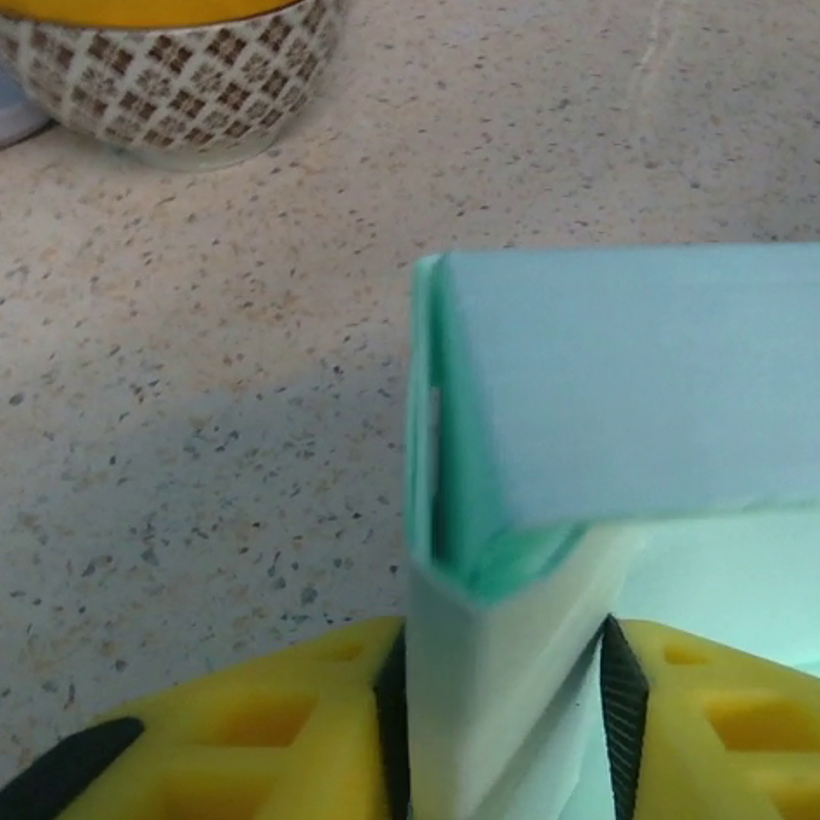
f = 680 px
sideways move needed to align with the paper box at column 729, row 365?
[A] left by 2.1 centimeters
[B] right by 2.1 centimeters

B

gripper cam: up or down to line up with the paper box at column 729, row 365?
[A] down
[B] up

B

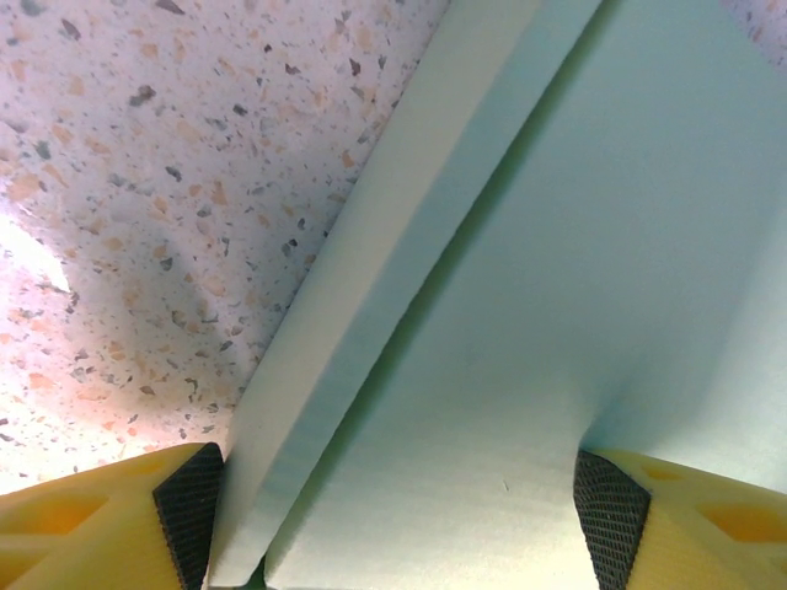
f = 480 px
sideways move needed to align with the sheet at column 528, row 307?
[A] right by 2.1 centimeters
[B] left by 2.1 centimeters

A

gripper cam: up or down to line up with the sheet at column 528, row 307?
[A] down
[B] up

B

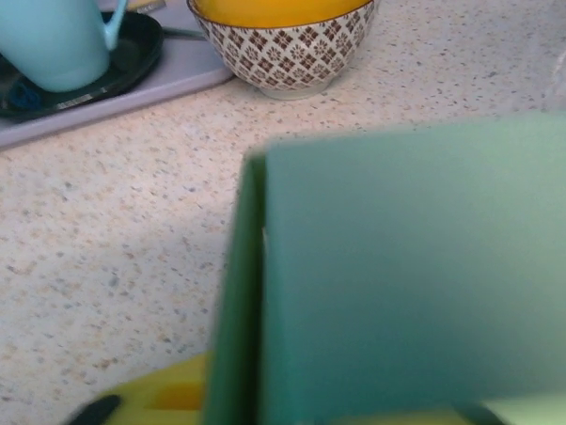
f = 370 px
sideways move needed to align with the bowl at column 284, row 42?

Left by 0.4 centimeters.

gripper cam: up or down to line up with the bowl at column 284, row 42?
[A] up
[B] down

A

